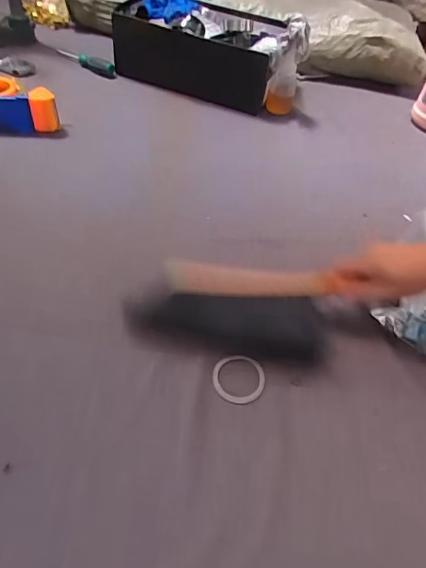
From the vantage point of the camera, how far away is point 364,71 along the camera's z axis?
1035 mm

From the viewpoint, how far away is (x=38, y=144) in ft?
2.58

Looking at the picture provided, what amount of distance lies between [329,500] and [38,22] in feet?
4.44

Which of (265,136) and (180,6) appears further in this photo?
(180,6)

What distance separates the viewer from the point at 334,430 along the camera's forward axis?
1.497 feet

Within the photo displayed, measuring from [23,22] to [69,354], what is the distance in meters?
1.01

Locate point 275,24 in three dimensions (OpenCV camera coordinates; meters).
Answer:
(0.136, -0.567, 0.972)

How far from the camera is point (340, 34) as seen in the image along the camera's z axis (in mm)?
1001

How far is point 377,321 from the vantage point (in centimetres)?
54.6

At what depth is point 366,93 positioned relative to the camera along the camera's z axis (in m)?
1.04

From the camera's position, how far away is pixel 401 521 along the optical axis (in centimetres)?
39.7

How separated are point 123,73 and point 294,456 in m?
0.90

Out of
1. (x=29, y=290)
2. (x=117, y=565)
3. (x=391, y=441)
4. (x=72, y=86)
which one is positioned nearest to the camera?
(x=117, y=565)

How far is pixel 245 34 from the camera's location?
0.89 m

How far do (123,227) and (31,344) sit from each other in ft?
0.66

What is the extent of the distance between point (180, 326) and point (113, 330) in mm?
76

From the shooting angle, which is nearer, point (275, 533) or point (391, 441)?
point (275, 533)

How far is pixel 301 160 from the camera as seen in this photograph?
814mm

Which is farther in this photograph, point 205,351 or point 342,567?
point 205,351

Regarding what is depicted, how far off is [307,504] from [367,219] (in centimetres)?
44.6

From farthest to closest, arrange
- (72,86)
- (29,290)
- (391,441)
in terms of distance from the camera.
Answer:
(72,86) > (29,290) > (391,441)

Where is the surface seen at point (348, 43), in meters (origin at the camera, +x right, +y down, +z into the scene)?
(0.306, -0.542, 1.003)

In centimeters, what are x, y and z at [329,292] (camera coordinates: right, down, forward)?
(13.4, 1.0, 51.0)
